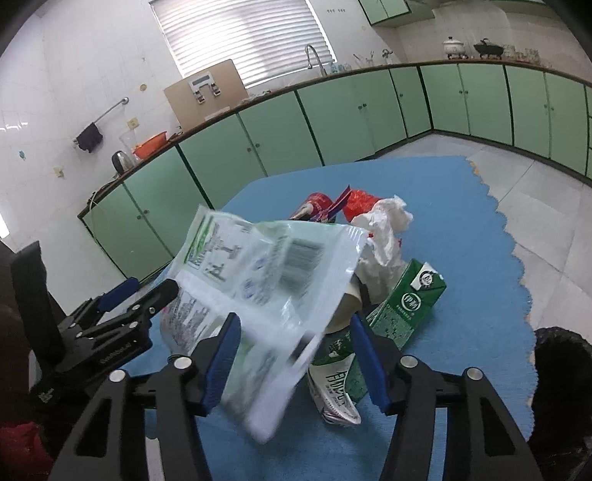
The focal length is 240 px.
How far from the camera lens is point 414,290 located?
0.149 m

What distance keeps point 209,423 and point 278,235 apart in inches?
7.03

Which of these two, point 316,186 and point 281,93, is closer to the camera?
point 316,186

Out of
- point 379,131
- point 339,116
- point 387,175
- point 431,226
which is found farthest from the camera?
point 379,131

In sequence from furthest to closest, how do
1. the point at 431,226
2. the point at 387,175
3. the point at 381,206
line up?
the point at 387,175 → the point at 431,226 → the point at 381,206

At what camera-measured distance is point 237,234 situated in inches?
6.63

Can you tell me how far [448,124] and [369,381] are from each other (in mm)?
2542

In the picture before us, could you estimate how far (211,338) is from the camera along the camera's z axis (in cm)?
8.8

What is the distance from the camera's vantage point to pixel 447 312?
6.43 inches

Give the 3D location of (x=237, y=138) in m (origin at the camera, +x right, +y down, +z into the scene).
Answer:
(-0.384, -0.682, 1.431)

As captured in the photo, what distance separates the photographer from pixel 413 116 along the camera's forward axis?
1.838 m

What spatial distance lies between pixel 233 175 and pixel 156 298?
148.9 centimetres

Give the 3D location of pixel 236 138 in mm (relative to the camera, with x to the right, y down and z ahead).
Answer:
(-391, -679, 1429)

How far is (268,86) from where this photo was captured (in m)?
1.738

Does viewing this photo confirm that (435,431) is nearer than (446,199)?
Yes

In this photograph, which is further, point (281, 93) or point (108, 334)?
point (281, 93)

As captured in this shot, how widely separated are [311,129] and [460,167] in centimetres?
144.5

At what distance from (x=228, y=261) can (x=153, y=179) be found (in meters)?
1.516

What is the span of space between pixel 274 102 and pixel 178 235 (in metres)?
1.137

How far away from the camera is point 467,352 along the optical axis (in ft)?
0.422

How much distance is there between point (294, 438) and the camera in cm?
12.8

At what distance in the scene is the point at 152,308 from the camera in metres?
0.150

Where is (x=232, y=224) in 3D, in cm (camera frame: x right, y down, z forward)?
(-4.8, -1.3, 17.5)
